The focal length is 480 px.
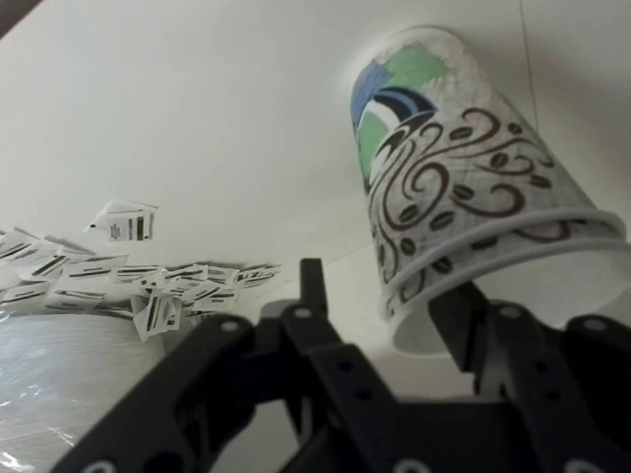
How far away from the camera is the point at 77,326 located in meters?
0.333

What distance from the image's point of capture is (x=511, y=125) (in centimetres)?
16.8

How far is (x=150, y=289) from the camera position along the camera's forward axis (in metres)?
0.358

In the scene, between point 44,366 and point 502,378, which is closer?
point 502,378

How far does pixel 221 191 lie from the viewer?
0.919 feet

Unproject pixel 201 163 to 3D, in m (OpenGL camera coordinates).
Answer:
(-0.061, 0.039, -0.253)

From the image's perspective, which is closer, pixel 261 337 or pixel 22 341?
pixel 261 337

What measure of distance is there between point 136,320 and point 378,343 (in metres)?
0.192

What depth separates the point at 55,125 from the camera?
20.0 centimetres

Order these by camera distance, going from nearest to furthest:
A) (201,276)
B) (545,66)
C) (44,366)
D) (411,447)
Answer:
(411,447), (545,66), (44,366), (201,276)

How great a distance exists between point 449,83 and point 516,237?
80 mm

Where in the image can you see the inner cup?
(556, 286)

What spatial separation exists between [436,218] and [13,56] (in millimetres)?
158

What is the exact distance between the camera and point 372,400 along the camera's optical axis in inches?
3.41

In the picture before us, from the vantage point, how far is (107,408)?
31.1cm

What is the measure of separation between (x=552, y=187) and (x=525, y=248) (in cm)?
2.4

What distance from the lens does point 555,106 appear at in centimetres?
30.6

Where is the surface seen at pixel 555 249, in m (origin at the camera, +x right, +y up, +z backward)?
(0.063, -0.004, -0.130)
